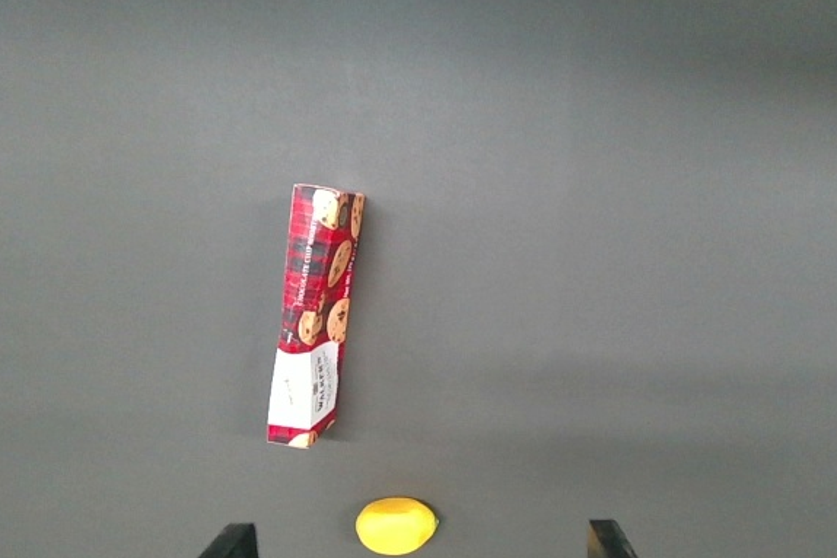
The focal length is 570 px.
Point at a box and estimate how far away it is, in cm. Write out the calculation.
Location: (325, 222)
Endpoints: (297, 446), (329, 188)
Size in the image = √((329 - 297)² + (446 - 188)²) = 260 px
True size ≈ 22.8 cm
Distance = focal length × true size / size in the image = 570 × 22.8 / 260 = 50.0 cm
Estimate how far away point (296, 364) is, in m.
0.492
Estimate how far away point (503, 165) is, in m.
0.535
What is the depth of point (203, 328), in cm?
55.9
